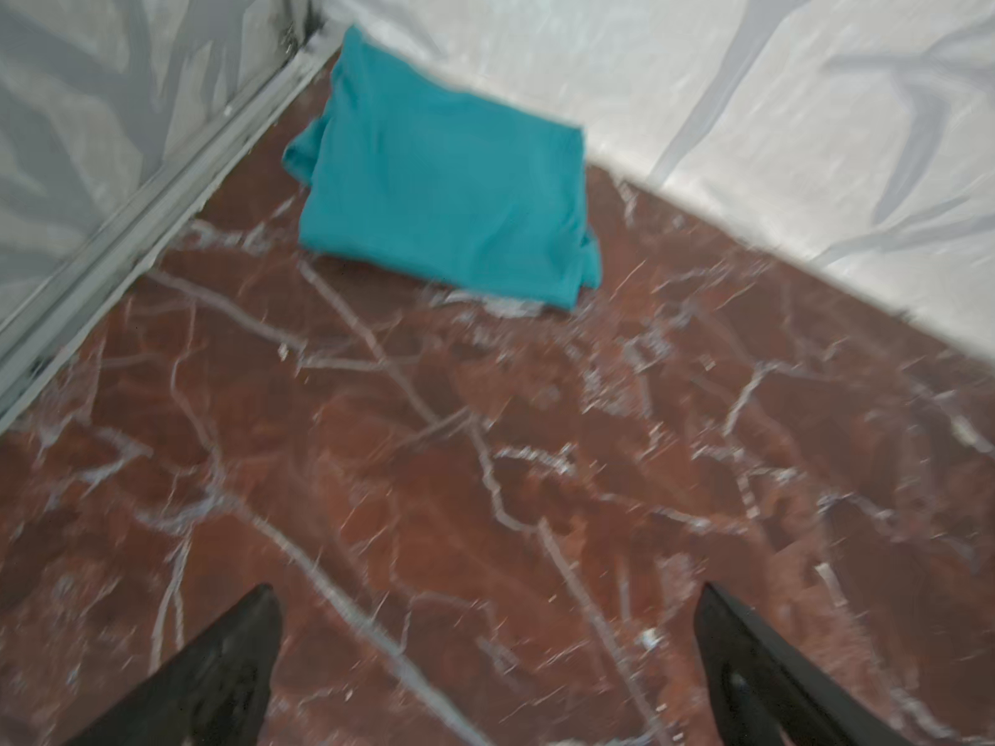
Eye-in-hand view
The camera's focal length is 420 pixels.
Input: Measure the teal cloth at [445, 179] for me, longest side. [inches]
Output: ~9.7 in
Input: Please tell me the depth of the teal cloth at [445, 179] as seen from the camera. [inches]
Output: ~12.6 in
